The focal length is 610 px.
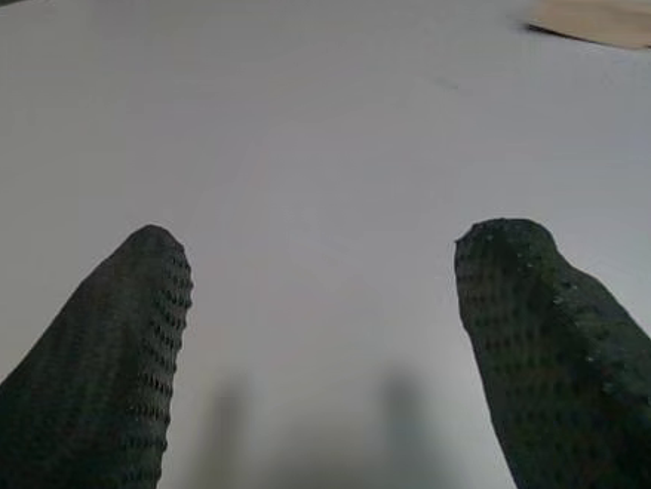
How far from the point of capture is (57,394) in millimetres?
62

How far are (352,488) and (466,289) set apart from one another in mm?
104

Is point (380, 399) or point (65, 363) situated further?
point (380, 399)

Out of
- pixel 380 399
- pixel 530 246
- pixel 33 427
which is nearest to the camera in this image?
pixel 33 427

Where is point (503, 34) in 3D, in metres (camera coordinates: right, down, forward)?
(0.128, -0.152, 0.441)

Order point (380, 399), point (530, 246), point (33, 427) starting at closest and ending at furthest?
1. point (33, 427)
2. point (530, 246)
3. point (380, 399)

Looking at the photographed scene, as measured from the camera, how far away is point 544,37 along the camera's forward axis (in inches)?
17.16

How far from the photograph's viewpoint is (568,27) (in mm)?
433

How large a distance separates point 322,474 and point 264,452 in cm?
2.0

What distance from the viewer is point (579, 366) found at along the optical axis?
0.069 metres

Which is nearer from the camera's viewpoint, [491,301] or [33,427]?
[33,427]

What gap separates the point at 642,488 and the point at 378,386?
6.08 inches

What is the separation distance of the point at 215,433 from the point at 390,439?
5.7cm

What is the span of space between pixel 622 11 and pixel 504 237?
0.422m

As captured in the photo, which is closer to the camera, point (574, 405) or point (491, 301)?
point (574, 405)

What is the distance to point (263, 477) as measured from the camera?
7.42 inches

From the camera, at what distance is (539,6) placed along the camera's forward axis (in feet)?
1.464

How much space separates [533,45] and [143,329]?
41.8 cm

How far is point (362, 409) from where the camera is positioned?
0.206 m

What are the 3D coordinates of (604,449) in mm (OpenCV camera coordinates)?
(28, 21, 66)

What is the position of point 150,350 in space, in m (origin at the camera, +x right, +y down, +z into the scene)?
(-0.022, 0.013, 0.076)

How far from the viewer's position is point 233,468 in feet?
0.627

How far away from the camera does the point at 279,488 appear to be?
18.6cm
